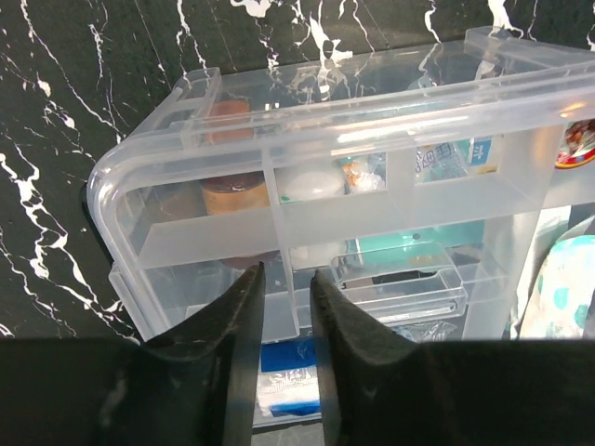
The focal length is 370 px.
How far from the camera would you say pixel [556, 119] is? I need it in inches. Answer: About 4.2in.
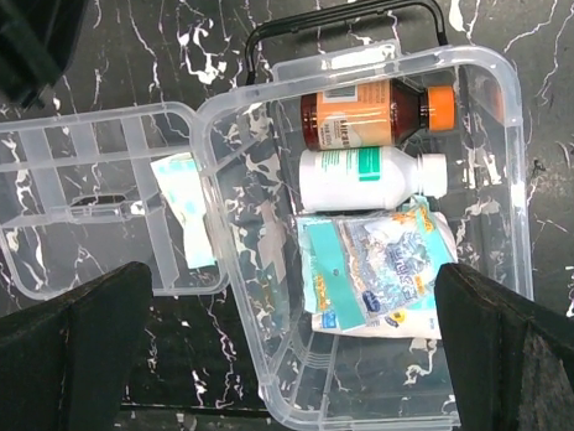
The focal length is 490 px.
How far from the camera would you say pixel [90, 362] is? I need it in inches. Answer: About 4.3in.
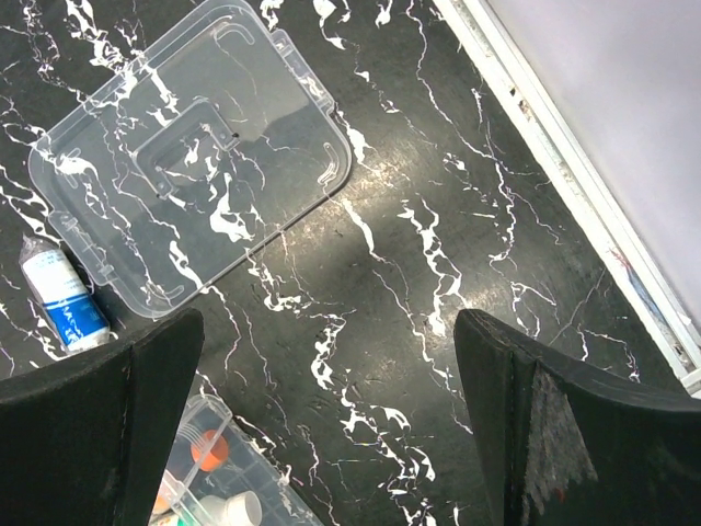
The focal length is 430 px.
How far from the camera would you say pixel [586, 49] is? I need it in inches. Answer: About 11.7in.
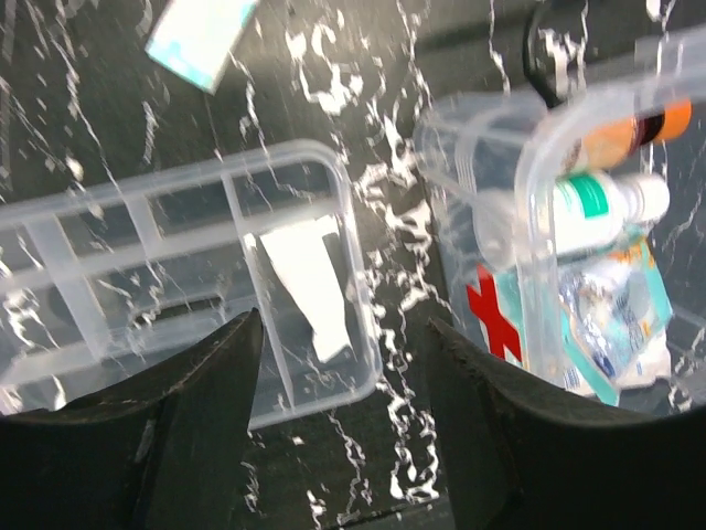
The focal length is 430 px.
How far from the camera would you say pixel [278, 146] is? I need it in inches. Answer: About 8.9in.
